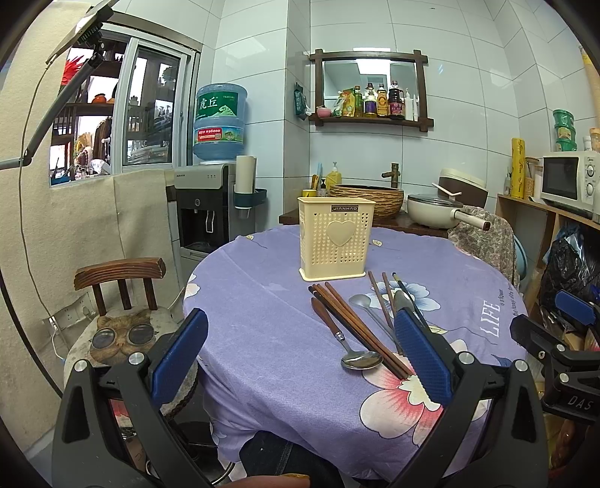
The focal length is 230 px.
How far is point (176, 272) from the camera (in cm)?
110.5
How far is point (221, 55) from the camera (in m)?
1.014
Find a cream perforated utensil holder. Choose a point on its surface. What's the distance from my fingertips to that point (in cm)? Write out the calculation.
Where the fingertips would meet: at (299, 302), depth: about 13.1 cm
Cream perforated utensil holder: at (335, 240), depth: about 42.8 cm
Forward = object depth - fingertip depth = 42.8 - 13.1 = 29.7 cm
Right of the fingertips: about 6.7 cm
Down from the fingertips: about -4.0 cm
Straight-line distance = sqrt(forward^2 + right^2 + down^2) = sqrt(29.7^2 + 6.7^2 + (-4.0)^2) = 30.7 cm
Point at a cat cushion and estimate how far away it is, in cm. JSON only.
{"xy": [124, 330], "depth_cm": 37.5}
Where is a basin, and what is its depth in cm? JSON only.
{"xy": [389, 201], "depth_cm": 98.1}
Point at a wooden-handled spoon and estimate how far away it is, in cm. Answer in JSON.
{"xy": [361, 360], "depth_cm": 22.3}
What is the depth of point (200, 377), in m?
0.261
